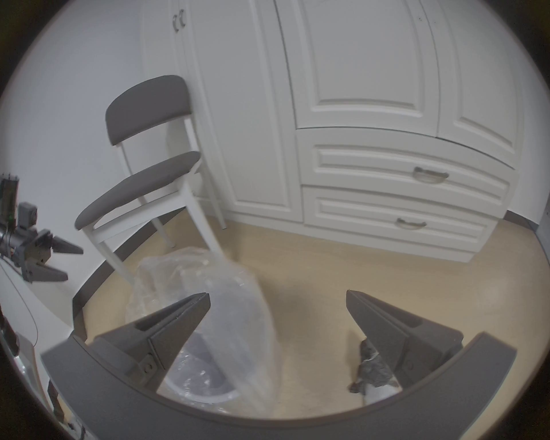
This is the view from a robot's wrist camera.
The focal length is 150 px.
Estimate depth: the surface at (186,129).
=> 49.2cm
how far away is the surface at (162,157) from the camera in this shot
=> 72.0cm
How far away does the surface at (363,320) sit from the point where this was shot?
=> 6.9cm
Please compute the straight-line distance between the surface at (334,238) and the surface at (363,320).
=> 56.9cm
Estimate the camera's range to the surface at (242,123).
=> 45.4cm
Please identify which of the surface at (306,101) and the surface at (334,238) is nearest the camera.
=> the surface at (306,101)
